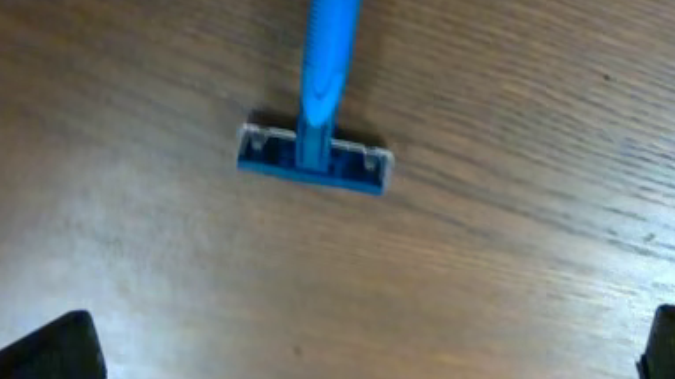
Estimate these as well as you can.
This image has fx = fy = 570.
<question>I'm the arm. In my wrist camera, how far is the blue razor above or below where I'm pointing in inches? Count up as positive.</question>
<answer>0.1</answer>
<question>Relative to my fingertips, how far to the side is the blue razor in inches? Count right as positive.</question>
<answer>-0.7</answer>
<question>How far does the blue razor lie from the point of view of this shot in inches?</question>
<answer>5.8</answer>
